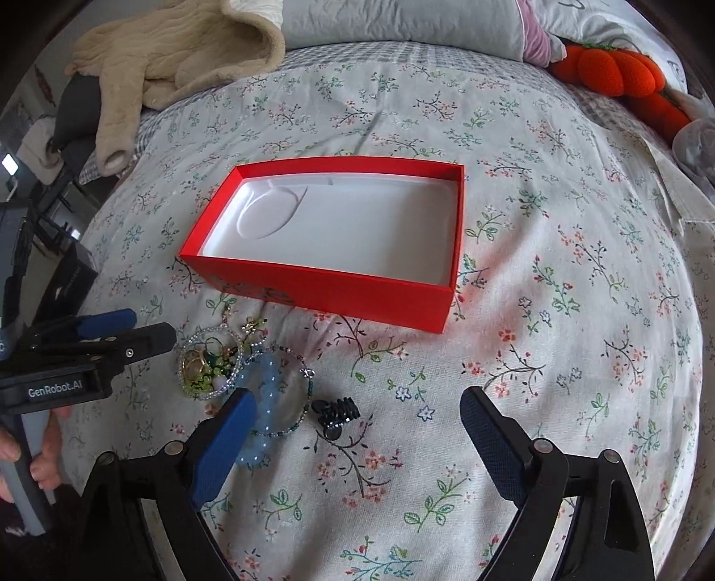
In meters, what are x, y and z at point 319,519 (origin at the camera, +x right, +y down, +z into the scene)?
(-0.022, 0.117, 0.125)

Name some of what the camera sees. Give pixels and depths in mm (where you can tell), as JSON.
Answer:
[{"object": "open red box", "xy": [322, 288], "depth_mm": 147}, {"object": "blue bead bracelet", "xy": [268, 380]}, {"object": "beige garment", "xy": [170, 54]}, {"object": "black box", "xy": [67, 273]}, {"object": "orange plush", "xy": [617, 67]}, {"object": "black hair clip", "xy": [338, 411], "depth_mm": 140}]

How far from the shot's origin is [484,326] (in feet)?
0.538

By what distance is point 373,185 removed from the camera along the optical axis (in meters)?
0.170

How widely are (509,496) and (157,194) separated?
1.508ft

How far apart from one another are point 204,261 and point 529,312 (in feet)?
0.709

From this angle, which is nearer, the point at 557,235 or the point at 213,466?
the point at 213,466

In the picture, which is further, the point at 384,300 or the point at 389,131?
the point at 389,131

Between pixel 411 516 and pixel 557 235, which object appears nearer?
pixel 411 516

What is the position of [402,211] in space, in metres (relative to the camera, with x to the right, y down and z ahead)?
(0.027, -0.063, 0.158)

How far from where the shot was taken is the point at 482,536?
11.1 cm

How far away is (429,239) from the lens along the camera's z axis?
0.145 metres

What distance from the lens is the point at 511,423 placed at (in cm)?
7.5

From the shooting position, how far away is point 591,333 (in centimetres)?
14.8

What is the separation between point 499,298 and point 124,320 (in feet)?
0.938

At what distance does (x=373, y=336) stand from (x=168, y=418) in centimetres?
17.3

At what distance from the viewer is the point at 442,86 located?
0.264 m

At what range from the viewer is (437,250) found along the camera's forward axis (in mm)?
141
